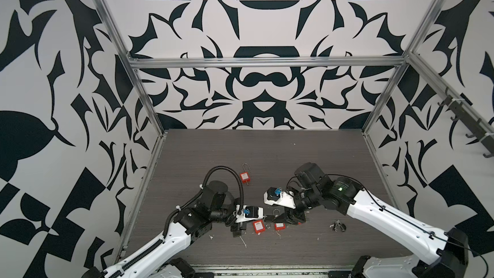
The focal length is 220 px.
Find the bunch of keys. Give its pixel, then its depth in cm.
(337, 224), 88.5 cm
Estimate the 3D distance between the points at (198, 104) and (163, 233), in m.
0.776
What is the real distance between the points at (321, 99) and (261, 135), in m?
0.381
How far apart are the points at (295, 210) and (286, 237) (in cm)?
28.4
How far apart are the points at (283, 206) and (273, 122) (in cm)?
70.9
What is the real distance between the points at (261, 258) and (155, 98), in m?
0.907
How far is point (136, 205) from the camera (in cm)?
99.9
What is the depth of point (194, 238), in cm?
56.7
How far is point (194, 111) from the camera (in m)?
1.182
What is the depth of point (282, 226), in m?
0.868
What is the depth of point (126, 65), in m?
0.957
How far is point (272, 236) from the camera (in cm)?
87.0
